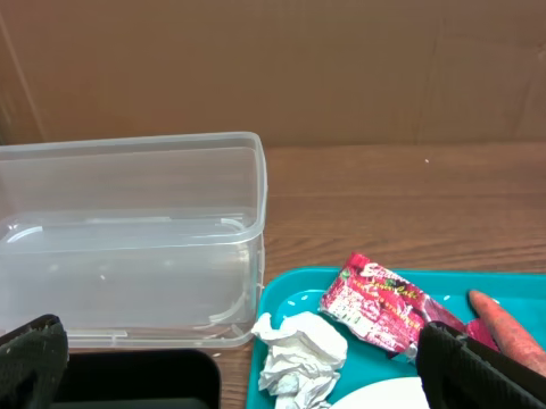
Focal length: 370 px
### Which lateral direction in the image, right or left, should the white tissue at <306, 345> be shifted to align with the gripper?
left

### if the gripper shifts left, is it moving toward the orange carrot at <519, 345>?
No

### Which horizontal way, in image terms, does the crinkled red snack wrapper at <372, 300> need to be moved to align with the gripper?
left

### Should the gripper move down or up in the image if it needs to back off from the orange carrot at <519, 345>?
up

